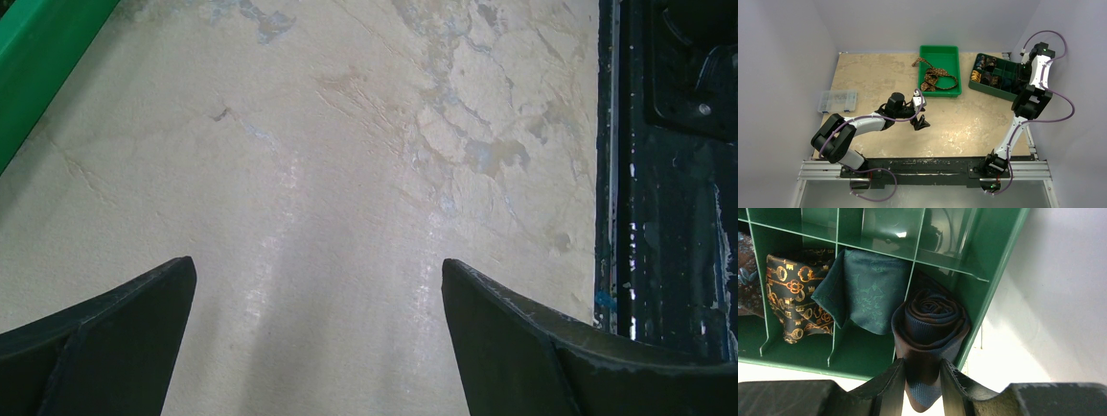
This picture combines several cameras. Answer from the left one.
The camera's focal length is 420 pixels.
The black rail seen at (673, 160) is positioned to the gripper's right.
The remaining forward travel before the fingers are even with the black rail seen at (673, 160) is 14.0 centimeters.
